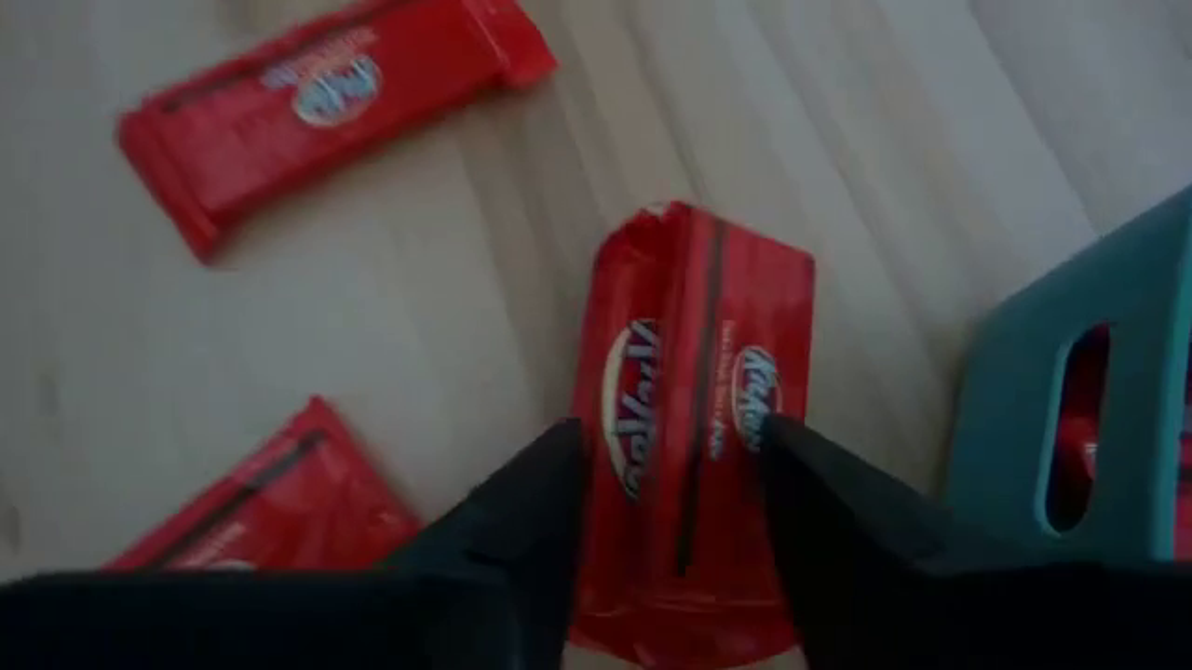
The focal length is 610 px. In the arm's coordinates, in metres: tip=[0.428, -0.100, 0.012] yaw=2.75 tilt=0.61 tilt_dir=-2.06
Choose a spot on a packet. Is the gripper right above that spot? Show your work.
Packet: at (680, 401)
Where the gripper would land: (658, 441)
Offset right in the picture ≈ 0.002 m
Offset up in the picture ≈ 0.006 m
Picture right, in the arm's axes = (cos(yaw), sin(yaw)) = (cos(2.75), sin(2.75)) = (-0.924, 0.382)
Picture up, in the arm's axes = (-sin(yaw), cos(yaw)) = (-0.382, -0.924)
Move = offset right * picture right + offset up * picture up = 0.002 * (-0.924, 0.382) + 0.006 * (-0.382, -0.924) = (-0.004, -0.005) m
Target = tip + move = (0.428, -0.100) + (-0.004, -0.005) = (0.424, -0.105) m
Distance to move = sqrt((-0.004)^2 + (-0.005)^2) = 0.006 m
Lined up (within 0.02 m)? 0.006 < 0.02, so yes
